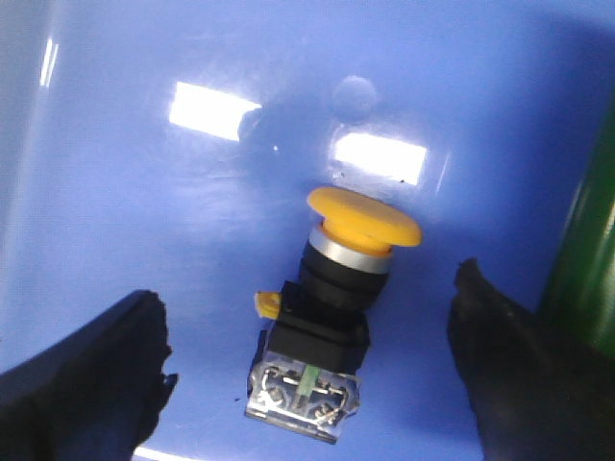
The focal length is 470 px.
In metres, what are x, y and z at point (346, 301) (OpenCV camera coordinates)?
(0.012, 0.029, 0.146)

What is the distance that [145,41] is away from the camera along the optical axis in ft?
0.516

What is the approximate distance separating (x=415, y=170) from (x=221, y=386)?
0.108 metres

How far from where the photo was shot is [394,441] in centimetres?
18.3

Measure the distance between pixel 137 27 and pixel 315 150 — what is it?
0.233 feet

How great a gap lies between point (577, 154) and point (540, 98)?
0.076 ft

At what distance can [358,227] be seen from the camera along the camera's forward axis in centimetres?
14.0

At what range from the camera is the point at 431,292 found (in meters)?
0.172

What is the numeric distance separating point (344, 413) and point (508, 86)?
0.121m

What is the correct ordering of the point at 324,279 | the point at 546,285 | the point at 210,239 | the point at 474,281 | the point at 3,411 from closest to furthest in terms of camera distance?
the point at 3,411, the point at 474,281, the point at 546,285, the point at 324,279, the point at 210,239

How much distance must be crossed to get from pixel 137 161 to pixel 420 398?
0.135 meters

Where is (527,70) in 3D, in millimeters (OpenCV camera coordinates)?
(73, -46, 159)

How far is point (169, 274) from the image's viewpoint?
0.560 ft

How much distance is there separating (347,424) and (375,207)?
0.289 ft

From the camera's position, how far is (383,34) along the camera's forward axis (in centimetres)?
15.8

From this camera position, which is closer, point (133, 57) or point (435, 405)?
point (133, 57)

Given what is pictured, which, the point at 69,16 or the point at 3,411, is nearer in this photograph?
the point at 3,411

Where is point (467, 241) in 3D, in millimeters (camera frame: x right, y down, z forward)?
(57, 12, 169)

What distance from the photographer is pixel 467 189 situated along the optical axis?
16.6 cm

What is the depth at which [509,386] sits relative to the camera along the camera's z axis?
0.285 feet

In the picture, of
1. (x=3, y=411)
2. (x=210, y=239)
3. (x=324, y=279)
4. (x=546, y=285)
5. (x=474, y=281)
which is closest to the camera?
(x=3, y=411)

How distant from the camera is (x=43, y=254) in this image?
6.64 inches

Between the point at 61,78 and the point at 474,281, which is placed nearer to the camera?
the point at 474,281
